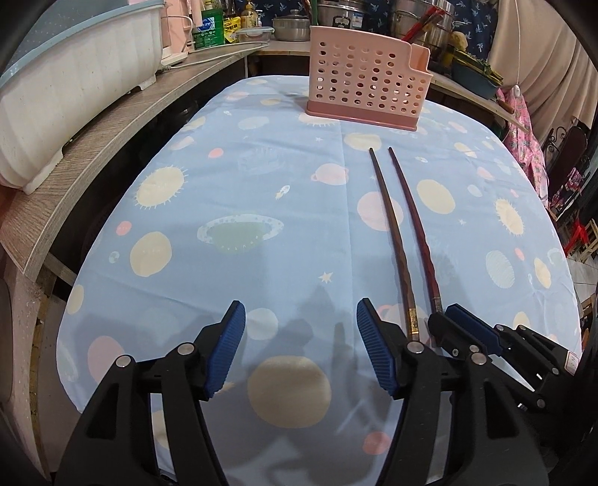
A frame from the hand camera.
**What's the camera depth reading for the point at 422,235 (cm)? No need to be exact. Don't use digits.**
Nineteen centimetres.

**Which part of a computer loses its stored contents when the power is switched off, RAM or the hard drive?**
RAM

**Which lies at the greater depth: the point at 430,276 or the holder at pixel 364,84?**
The holder at pixel 364,84.

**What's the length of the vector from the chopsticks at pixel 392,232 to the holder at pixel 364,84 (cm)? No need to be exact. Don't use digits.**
Twenty-two centimetres.

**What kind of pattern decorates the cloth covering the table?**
It has a space-themed pattern of planets, stars and round shapes.

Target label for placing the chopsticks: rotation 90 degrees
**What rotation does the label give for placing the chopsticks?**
The label gives a rotation of 90 degrees.

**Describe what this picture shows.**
A black gripper with blue pads reaches over a blue cloth-covered table holding two dark chopsticks and a pink perforated basket, with pots and other household items behind.

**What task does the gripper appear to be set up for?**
It seems to be set up to pick up the chopsticks, perhaps to put them in the pink basket.

